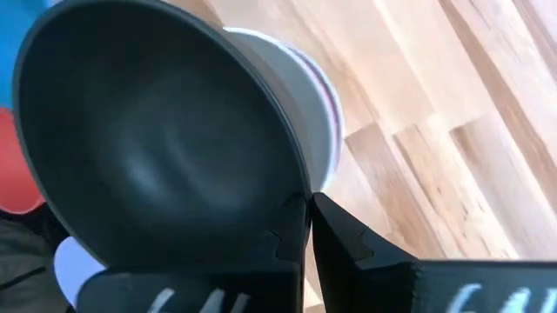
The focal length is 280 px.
real distance the point at (485, 162) to the point at (417, 207) (metres) = 0.076
the point at (223, 240) depth (metres) = 0.142
depth to the point at (485, 162) (metres) = 0.266
sensor-to-point at (441, 167) distance (metres) = 0.279
